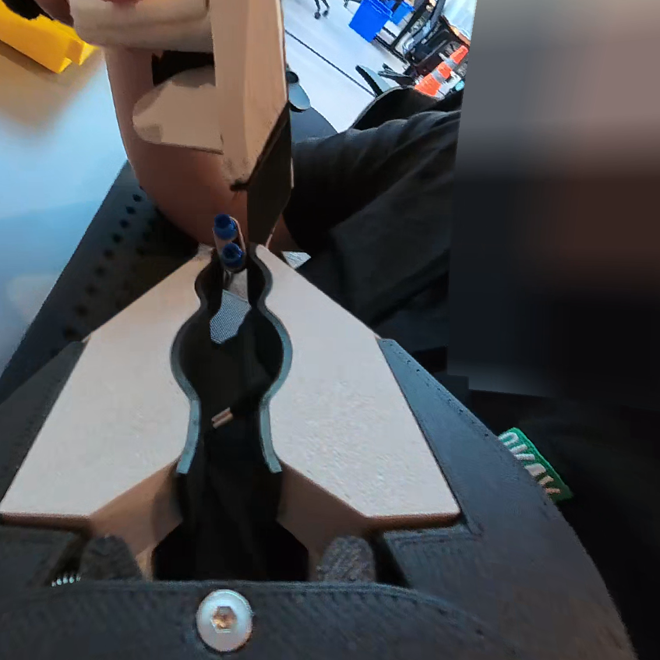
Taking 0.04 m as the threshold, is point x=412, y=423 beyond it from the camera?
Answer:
yes
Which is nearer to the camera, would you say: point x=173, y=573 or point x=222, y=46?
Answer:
point x=222, y=46
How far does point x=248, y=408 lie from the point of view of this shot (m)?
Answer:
0.319 m
